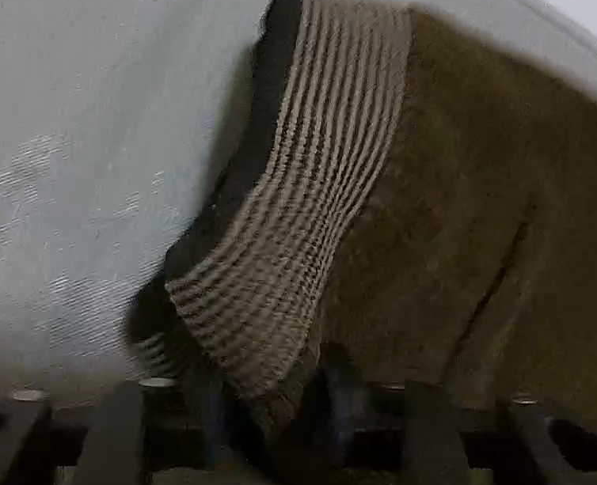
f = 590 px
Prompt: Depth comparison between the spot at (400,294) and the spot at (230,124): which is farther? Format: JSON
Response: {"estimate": "spot at (230,124)"}

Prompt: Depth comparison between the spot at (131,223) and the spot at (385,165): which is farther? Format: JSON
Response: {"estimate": "spot at (131,223)"}

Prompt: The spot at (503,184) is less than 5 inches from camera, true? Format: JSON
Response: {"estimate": false}

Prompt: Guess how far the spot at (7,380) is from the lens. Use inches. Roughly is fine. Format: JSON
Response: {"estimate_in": 7}

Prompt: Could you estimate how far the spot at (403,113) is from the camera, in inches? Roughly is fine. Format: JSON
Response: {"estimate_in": 7}

